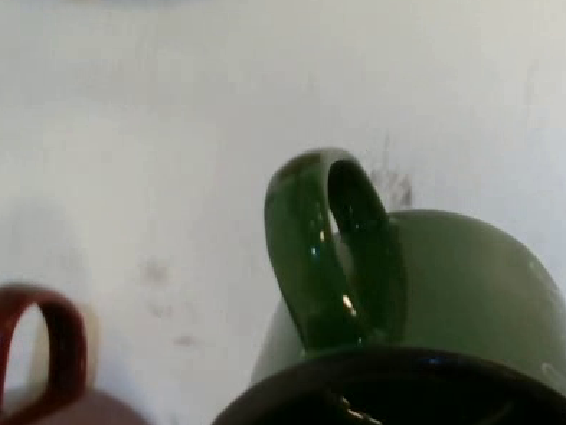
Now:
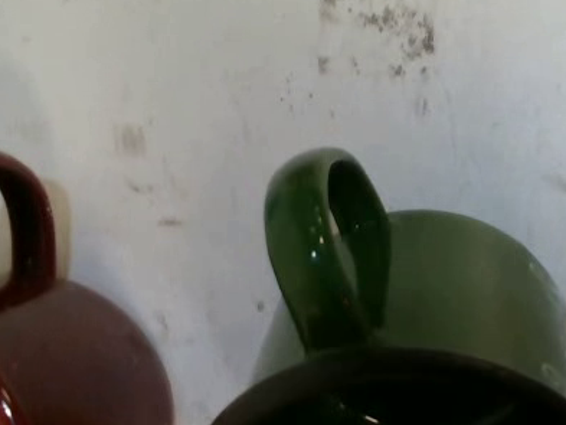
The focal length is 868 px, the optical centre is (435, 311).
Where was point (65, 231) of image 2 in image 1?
[95, 345]
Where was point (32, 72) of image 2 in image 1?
[76, 212]
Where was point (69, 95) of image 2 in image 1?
[106, 232]
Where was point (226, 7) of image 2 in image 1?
[243, 165]
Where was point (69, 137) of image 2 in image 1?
[104, 267]
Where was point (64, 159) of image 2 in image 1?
[98, 285]
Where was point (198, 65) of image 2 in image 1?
[216, 210]
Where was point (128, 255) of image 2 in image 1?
[148, 367]
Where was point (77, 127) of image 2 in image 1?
[111, 258]
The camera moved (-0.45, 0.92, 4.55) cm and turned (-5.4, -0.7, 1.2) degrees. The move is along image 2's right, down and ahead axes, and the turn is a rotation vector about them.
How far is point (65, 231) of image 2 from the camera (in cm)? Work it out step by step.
Same point in image 1: (95, 345)
Lens distortion: small
Corrected for the turn = (95, 345) rotated by (5.4, 0.7, -1.2) degrees = (107, 270)
Shift in x = 107 - 65 = 42 px
Pixels from centre = 107 - 435 = -328 px
Depth = (focal length × move right - pixels from centre × move ahead) / shift = (868 × (-0.45) - (-328) × 4.55) / 42 = (-390.6 - (-1492.4)) / 42 = 1101.8 / 42 = 26.2 cm
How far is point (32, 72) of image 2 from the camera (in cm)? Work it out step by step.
Same point in image 1: (76, 212)
Lens distortion: small
Corrected for the turn = (76, 212) rotated by (5.4, 0.7, -1.2) degrees = (80, 136)
Shift in y = 136 - 72 = 64 px
Pixels from centre = 136 - 311 = -175 px
Depth = (focal length × move down - pixels from centre × move ahead) / shift = (868 × 0.92 - (-175) × 4.55) / 64 = (798.56 - (-796.25)) / 64 = 1594.81 / 64 = 24.9 cm
